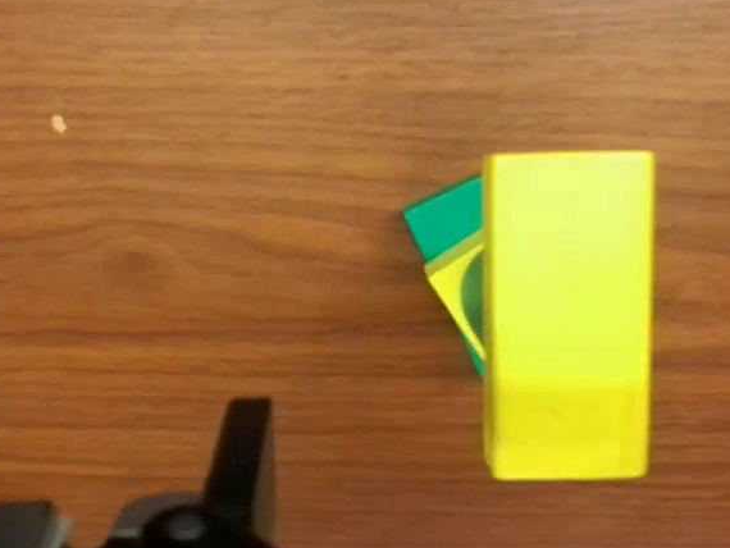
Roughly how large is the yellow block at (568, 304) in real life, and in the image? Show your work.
Actual span ≈ 6.2 cm
Edge pixels: (568, 154), (568, 478)
Apparent span = 478 - 154 = 324 px
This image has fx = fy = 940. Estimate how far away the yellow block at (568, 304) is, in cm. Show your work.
Distance = focal length · actual span / apparent span = 940 · 6.2 / 324 = 18.0 cm
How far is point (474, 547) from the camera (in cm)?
31.3
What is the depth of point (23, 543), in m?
0.107
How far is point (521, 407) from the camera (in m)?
0.181
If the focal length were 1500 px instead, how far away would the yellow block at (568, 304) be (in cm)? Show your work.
Distance = focal length · actual span / apparent span = 1500 · 6.2 / 324 = 28.7 cm
